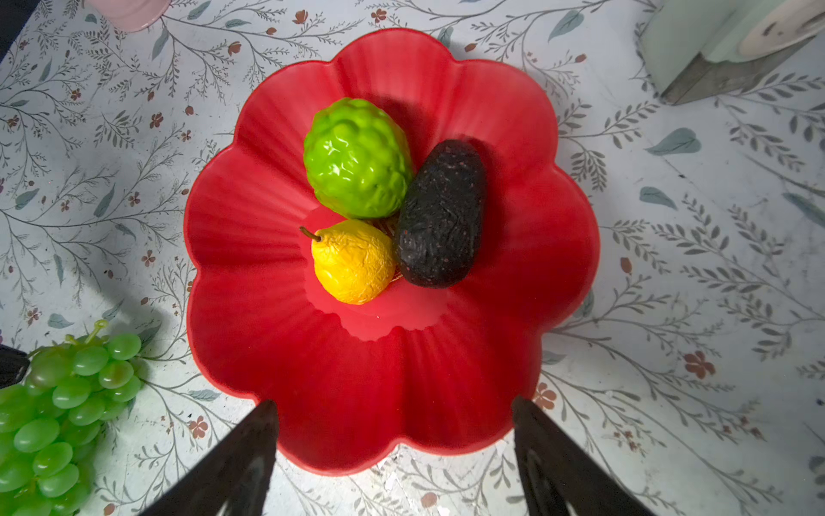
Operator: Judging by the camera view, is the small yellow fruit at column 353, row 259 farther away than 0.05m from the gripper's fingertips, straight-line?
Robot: yes
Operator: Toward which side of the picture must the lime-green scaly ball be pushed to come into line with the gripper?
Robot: right
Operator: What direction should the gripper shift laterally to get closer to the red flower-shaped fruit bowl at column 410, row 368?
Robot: right
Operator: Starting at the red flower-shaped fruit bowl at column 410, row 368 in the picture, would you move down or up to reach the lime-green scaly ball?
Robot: up
